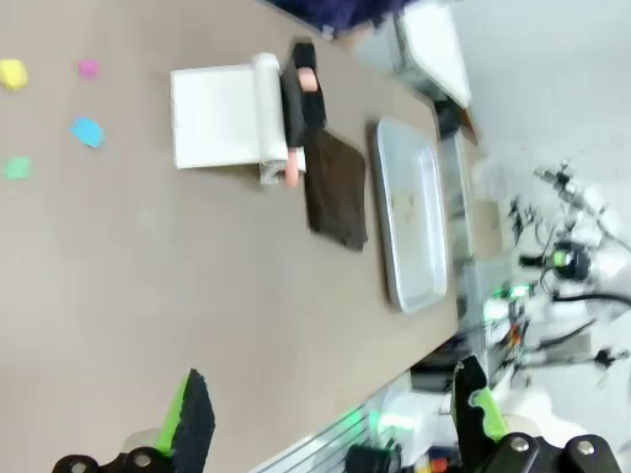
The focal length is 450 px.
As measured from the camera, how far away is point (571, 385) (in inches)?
124.55

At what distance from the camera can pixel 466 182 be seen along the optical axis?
211.3cm

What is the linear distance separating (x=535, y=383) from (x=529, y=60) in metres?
2.800

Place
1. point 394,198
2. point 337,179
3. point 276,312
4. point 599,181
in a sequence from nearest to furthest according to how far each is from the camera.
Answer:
point 276,312, point 337,179, point 394,198, point 599,181

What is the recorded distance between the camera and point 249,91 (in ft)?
1.429

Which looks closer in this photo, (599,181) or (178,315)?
(178,315)

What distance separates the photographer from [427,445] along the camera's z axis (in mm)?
991

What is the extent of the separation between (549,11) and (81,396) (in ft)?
11.722

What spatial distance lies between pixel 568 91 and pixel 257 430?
151.41 inches

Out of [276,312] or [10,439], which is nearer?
[10,439]

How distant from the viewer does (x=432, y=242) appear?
1010 mm

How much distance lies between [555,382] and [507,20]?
2949mm

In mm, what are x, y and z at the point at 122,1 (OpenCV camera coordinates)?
(-194, -239, 379)

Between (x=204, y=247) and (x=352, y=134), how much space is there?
0.394m

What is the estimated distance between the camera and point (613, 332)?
282.6 cm

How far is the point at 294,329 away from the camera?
557 millimetres

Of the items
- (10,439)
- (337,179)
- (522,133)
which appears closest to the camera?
(10,439)

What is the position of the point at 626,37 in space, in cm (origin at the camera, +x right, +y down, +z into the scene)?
(251.1, -157.4, 269.7)

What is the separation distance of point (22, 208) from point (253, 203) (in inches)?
10.89

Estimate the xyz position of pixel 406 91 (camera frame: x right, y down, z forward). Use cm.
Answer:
(22.0, -34.6, 101.5)

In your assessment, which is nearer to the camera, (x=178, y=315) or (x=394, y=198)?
(x=178, y=315)

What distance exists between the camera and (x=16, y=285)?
0.280 m

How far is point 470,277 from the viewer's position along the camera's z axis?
6.871 ft
